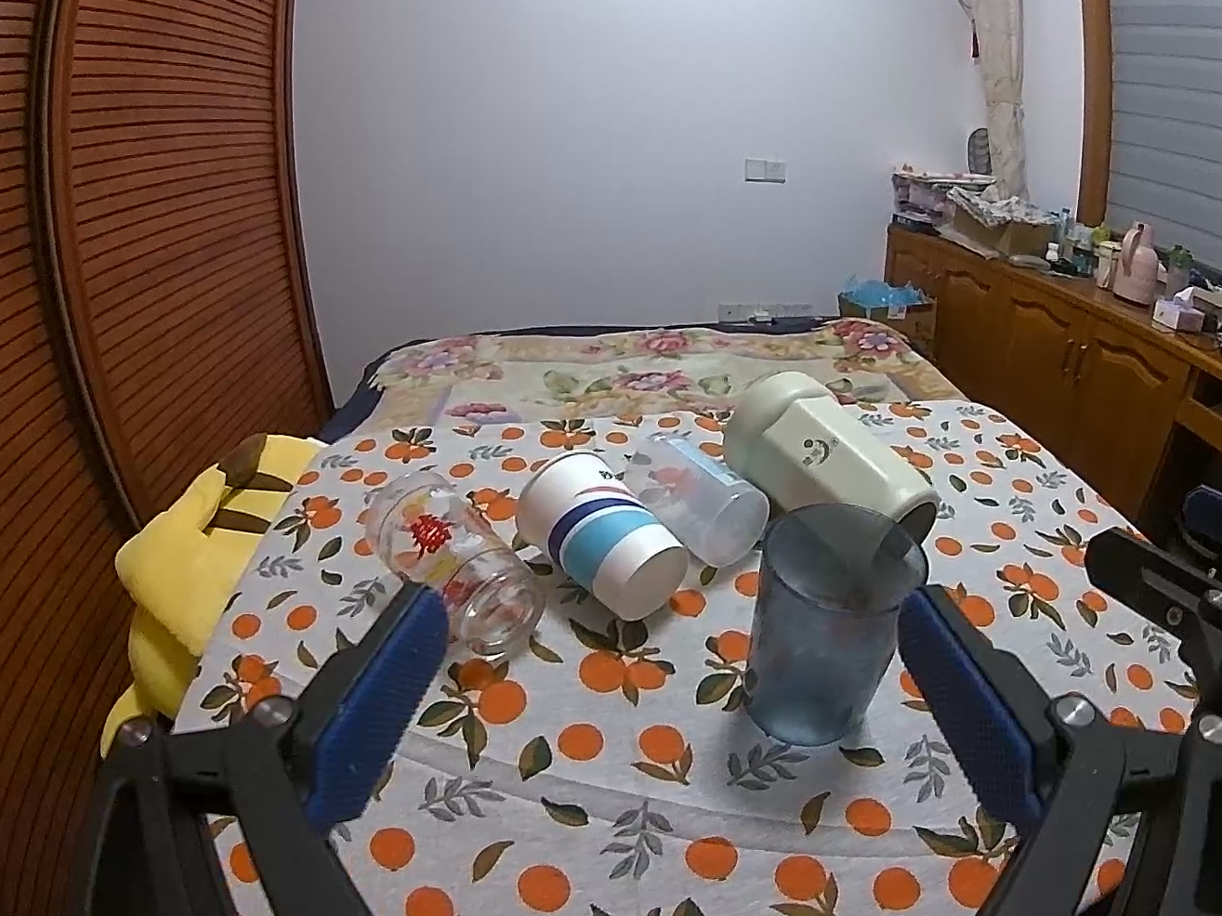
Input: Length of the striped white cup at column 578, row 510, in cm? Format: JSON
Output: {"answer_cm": 10.1}
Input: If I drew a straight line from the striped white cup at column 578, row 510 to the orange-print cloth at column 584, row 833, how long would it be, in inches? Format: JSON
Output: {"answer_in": 6.6}
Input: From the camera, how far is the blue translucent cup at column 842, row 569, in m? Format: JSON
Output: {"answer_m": 0.205}
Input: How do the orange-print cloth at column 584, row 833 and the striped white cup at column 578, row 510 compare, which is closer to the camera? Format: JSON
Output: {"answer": "orange-print cloth"}
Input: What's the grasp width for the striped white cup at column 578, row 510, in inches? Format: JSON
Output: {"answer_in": 2.2}
